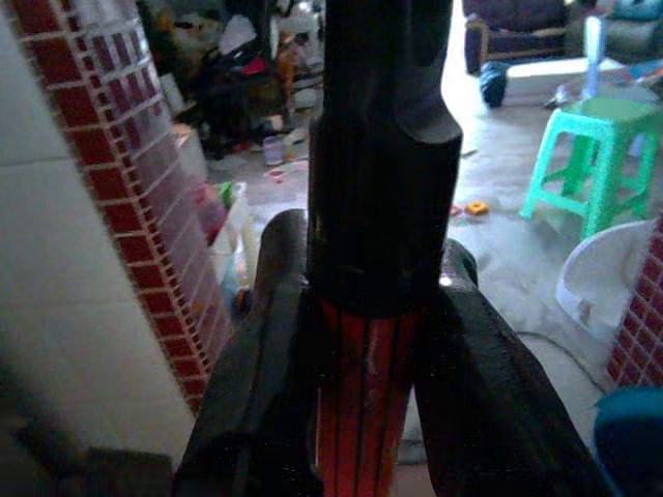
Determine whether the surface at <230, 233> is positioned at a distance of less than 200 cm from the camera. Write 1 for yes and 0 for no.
1
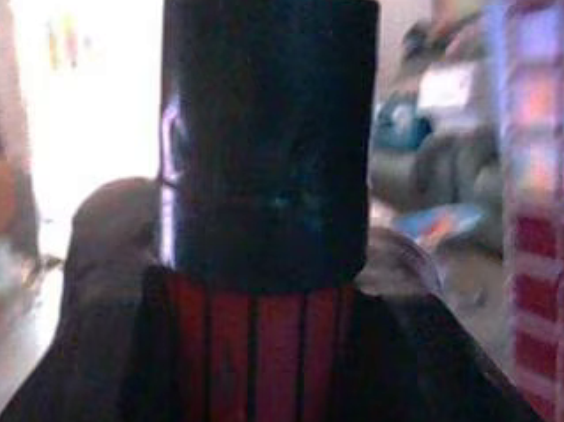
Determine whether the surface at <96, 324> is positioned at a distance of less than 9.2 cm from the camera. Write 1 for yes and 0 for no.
1
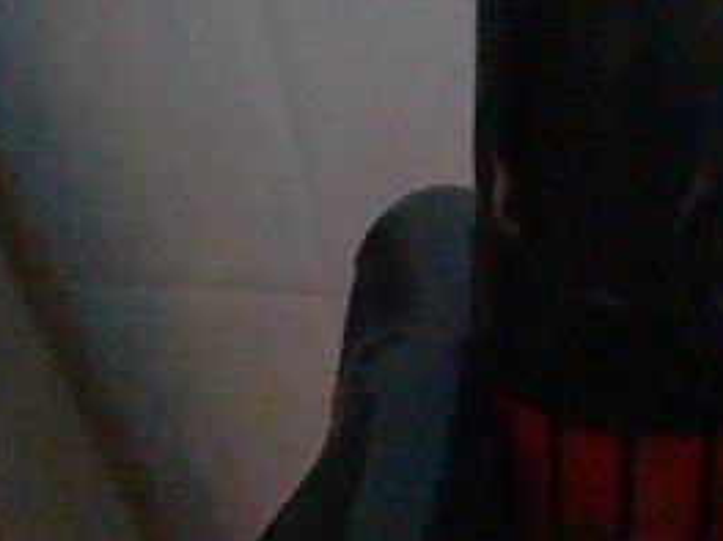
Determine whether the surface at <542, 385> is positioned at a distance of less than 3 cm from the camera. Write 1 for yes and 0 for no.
0
